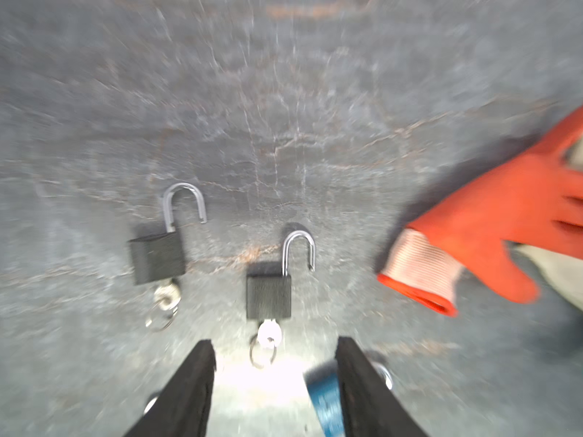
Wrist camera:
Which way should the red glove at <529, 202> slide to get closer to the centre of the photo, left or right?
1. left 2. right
1
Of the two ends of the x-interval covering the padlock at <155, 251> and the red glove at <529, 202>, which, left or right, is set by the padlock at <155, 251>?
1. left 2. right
1
